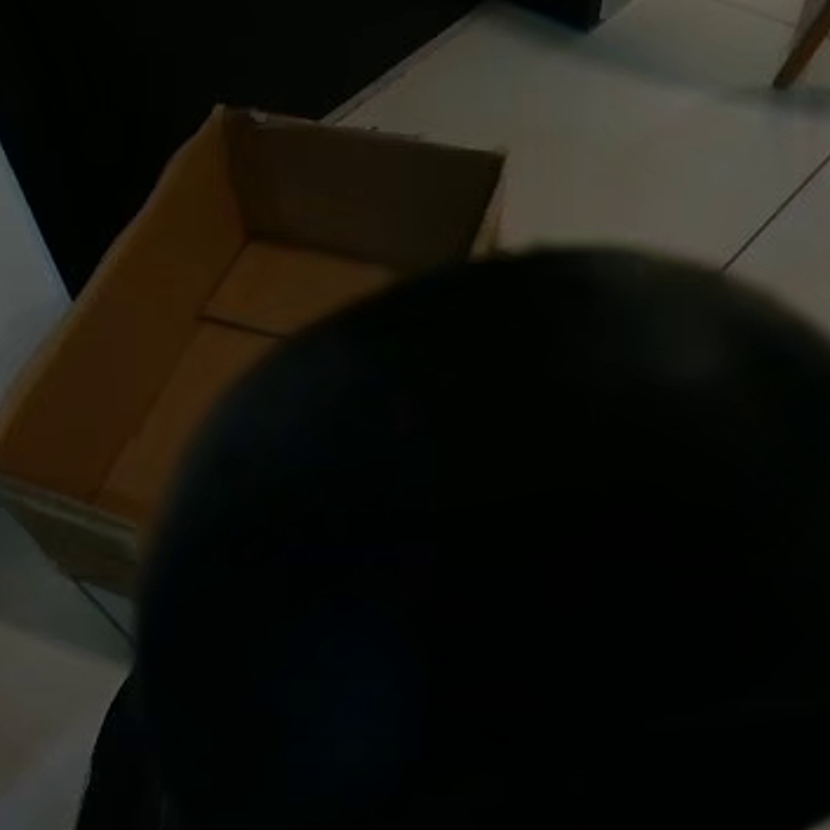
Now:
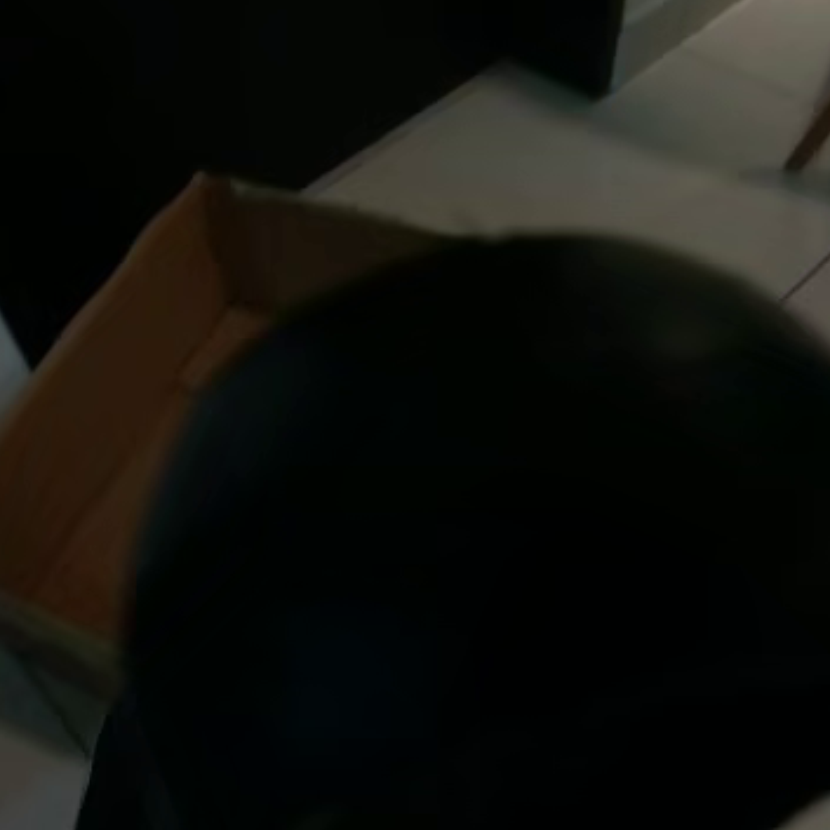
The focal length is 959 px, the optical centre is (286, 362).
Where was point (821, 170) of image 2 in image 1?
[808, 86]
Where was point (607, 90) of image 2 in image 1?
[597, 20]
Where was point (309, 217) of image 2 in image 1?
[328, 144]
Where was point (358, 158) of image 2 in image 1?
[361, 95]
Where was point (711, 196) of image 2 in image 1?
[703, 116]
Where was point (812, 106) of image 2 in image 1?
[794, 27]
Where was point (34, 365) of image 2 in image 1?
[72, 296]
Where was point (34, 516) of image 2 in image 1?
[80, 444]
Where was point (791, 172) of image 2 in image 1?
[778, 90]
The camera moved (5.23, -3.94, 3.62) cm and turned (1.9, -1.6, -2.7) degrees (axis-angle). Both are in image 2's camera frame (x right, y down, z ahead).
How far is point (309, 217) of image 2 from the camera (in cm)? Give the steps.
In image 1: (328, 144)
Lens distortion: small
With the camera's turn undone = (328, 144) rotated by (-1.9, 1.6, 2.7) degrees = (364, 180)
Disparity in x = 364 - 309 = 55 px
Pixels from centre = 364 - 286 = 78 px
Depth = (focal length × move right - pixels from centre × move ahead) / disparity = (959 × 5.23 - 78 × 3.62) / 55 = (5015.57 - 282.36) / 55 = 4733.21 / 55 = 86.1 cm
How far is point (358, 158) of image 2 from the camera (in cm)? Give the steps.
In image 1: (361, 95)
Lens distortion: small
With the camera's turn undone = (361, 95) rotated by (-1.9, 1.6, 2.7) degrees = (399, 133)
Disparity in x = 399 - 358 = 41 px
Pixels from centre = 399 - 286 = 113 px
Depth = (focal length × move right - pixels from centre × move ahead) / disparity = (959 × 5.23 - 113 × 3.62) / 41 = (5015.57 - 409.06) / 41 = 4606.51 / 41 = 112.4 cm
